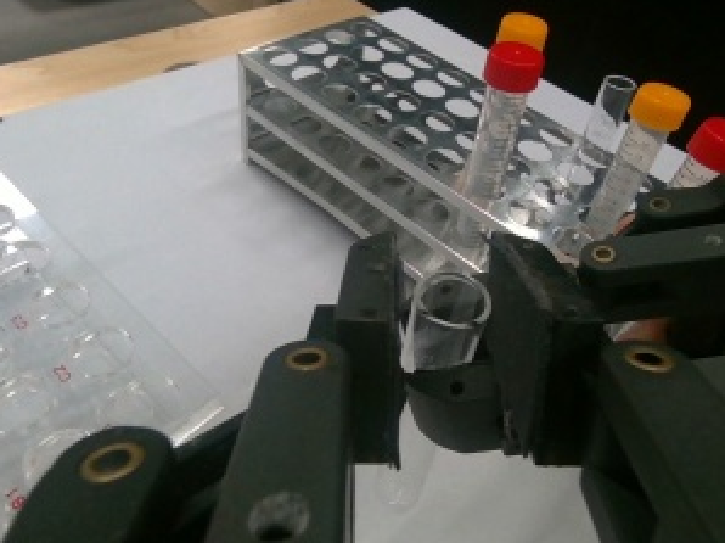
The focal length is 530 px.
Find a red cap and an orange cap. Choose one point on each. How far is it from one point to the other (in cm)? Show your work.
Red cap: pixel (512, 69), depth ≈ 19.0 cm
Orange cap: pixel (660, 105), depth ≈ 20.8 cm
Offset across the image ≈ 6.4 cm
Depth offset = 20.8 − 19.0 = 1.8 cm
Total distance = √(offset across the image² + depth offset²) = √(6.4² + 1.8²) = 6.6 cm
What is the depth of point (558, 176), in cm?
25.4
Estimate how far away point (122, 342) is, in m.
0.159
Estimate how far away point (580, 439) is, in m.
0.081
